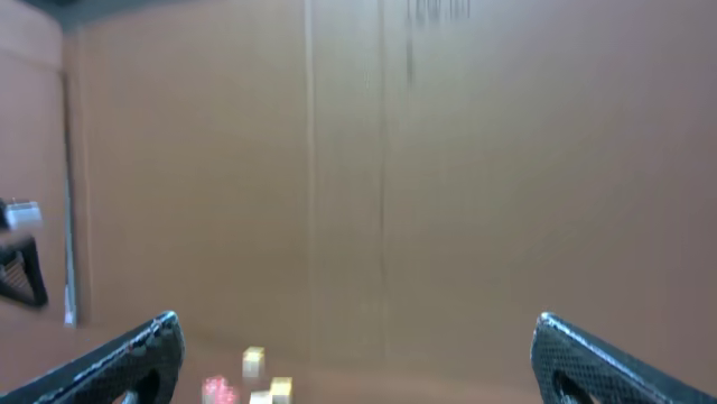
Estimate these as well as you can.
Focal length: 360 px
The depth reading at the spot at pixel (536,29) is 55.5 centimeters.
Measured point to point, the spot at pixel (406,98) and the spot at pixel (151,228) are 64.6 centimeters apart.
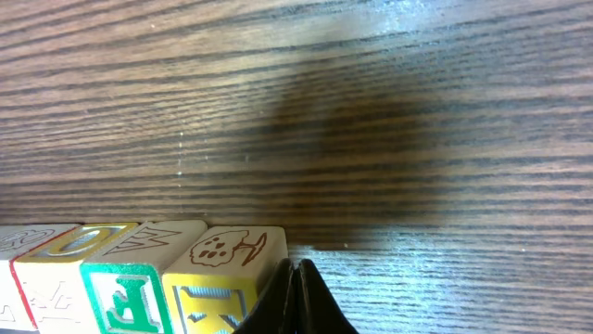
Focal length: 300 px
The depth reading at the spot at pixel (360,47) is 8.7 centimeters.
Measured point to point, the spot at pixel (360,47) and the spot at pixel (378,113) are 2.0 centimeters apart.
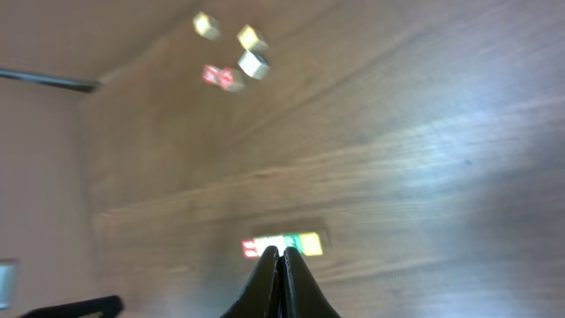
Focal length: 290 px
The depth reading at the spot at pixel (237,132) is 53.8 centimeters.
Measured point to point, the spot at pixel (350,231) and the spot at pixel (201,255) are 33.9 centimeters apart.
